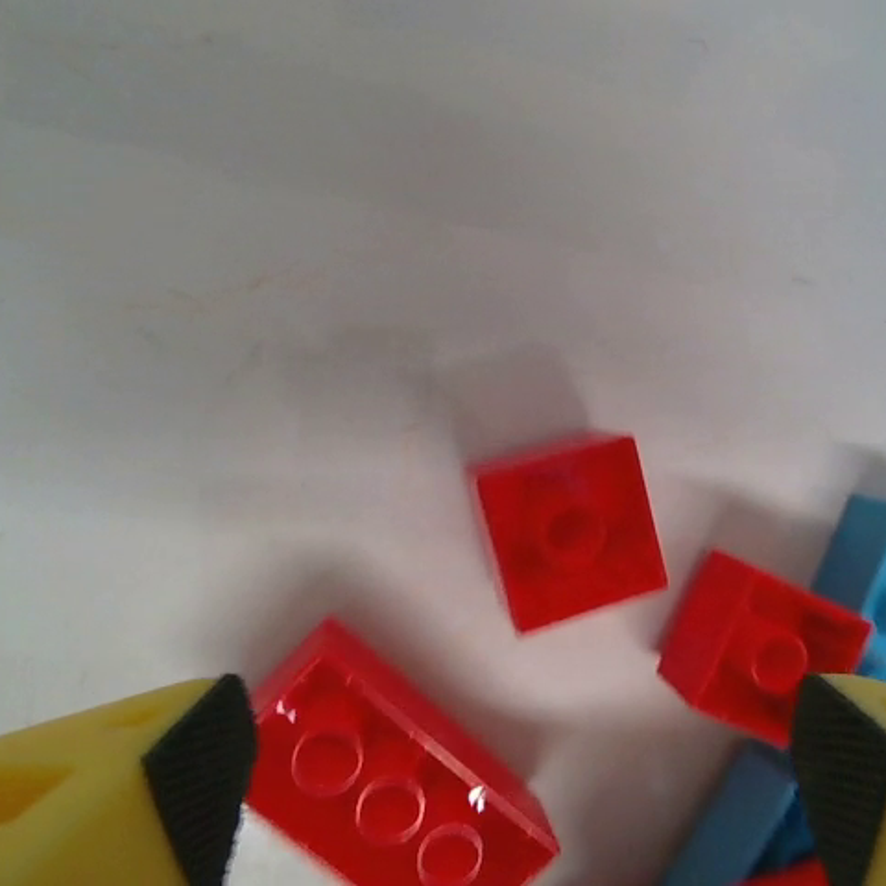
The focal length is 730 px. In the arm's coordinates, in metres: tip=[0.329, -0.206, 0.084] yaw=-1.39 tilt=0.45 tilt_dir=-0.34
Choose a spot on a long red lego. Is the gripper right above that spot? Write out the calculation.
Long red lego: pixel (403, 779)
Spot straight below the gripper: (447, 586)
Gap right in the image ≈ -0.012 m
Gap up in the image ≈ -0.029 m
Image right, in the arm's axes = (cos(yaw), sin(yaw)) = (cos(-1.39), sin(-1.39)) = (0.180, -0.984)
Image up, in the arm's axes = (-sin(yaw), cos(yaw)) = (0.984, 0.180)
Move = gap right · image right + gap up · image up = -0.012 · (0.180, -0.984) + (-0.029) · (0.984, 0.180) = (-0.031, 0.007) m
New position = tip + move = (0.329, -0.206) + (-0.031, 0.007) = (0.298, -0.199) m
Length of the move = √((-0.031)² + 0.007²) = 0.032 m
Lined up (within 0.02 m)? 0.032 ≥ 0.02, so no
